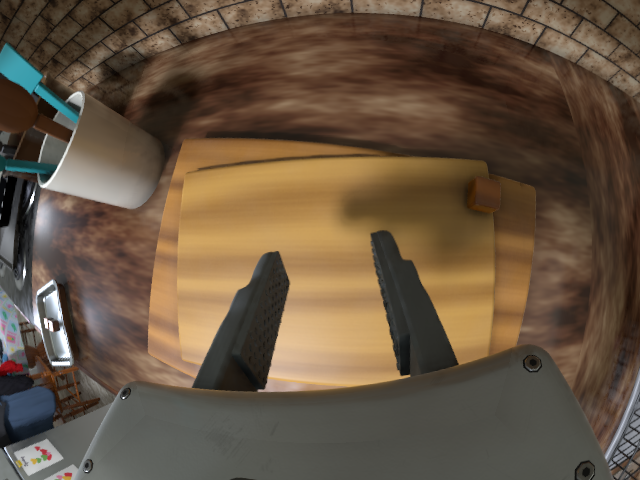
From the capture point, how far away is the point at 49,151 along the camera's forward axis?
188 millimetres

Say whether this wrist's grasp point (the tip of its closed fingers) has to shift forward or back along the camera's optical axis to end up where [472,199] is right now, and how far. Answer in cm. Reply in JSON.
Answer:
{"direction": "forward", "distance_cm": 3.4}

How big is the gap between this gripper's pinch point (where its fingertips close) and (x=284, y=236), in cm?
7.8

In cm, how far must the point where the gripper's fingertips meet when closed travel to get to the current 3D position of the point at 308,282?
7.0

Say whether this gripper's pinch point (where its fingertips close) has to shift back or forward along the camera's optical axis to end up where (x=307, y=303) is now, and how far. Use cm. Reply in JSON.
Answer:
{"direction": "forward", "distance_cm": 6.1}

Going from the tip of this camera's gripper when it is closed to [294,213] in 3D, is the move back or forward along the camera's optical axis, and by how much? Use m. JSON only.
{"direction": "forward", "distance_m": 0.070}

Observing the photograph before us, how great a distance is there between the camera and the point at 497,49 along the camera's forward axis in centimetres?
24.5

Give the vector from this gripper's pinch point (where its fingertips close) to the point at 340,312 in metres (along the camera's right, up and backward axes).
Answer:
(0.012, -0.052, -0.056)

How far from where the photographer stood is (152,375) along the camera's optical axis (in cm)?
28.2

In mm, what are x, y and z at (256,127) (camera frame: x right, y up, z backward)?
(-77, 136, -286)

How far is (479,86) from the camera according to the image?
0.808ft

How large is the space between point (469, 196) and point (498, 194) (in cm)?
2.5

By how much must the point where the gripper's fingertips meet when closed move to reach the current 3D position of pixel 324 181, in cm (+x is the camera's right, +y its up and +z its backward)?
(-0.1, 5.5, -6.8)

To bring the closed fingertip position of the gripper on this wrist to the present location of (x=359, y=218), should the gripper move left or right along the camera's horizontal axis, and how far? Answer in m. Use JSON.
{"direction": "right", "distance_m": 0.027}

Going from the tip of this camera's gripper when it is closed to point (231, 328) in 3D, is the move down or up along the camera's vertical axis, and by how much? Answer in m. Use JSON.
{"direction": "down", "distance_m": 0.025}

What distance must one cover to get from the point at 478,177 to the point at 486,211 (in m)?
0.031

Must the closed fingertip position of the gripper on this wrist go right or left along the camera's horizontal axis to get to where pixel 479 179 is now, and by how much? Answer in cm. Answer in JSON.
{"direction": "right", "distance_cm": 12.1}

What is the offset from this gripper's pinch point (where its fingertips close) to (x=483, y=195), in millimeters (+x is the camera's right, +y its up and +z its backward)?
(123, 41, -26)

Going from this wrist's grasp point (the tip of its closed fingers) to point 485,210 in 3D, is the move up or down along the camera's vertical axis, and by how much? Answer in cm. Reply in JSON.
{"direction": "up", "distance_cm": 3.0}

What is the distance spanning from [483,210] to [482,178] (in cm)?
2.7
